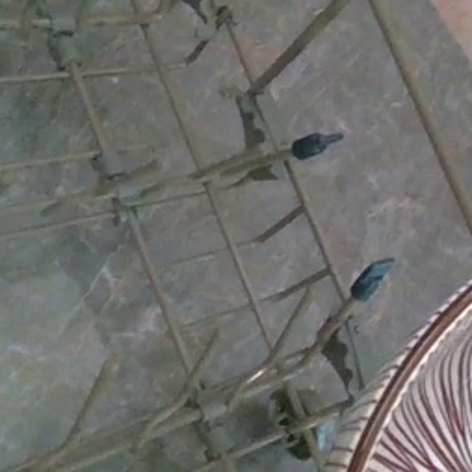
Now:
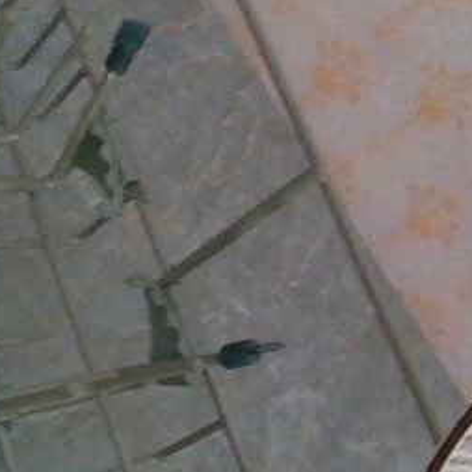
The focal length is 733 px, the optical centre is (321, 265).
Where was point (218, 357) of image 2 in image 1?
[292, 150]
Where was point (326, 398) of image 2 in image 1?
[424, 207]
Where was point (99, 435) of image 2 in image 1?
[216, 229]
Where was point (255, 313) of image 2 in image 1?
[357, 131]
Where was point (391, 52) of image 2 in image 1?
out of view
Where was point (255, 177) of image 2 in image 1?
[359, 4]
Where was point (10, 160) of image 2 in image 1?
out of view
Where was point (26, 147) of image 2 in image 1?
out of view
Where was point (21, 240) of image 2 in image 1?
[143, 69]
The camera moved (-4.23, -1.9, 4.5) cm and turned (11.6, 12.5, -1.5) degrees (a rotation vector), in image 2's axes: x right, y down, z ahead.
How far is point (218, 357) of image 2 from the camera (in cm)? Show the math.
In image 1: (292, 150)
Lens distortion: small
Without the rotation = (292, 150) rotated by (-11.6, -12.5, 1.5) degrees = (130, 296)
Shift in x = 130 - 218 = -88 px
Pixels from centre = 130 - 321 = -191 px
Depth = (focal length * move right - pixels from centre * move ahead) / shift = (733 * (-4.23) - (-191) * 4.5) / (-88) = (-3100.59 - (-859.5)) / (-88) = -2241.09 / (-88) = 25.5 cm
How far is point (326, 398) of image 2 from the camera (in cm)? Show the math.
In image 1: (424, 207)
Lens distortion: small
Without the rotation = (424, 207) rotated by (-11.6, -12.5, 1.5) degrees = (262, 357)
Shift in x = 262 - 326 = -64 px
Pixels from centre = 262 - 321 = -59 px
Depth = (focal length * move right - pixels from centre * move ahead) / shift = (733 * (-4.23) - (-59) * 4.5) / (-64) = (-3100.59 - (-265.5)) / (-64) = -2835.09 / (-64) = 44.3 cm
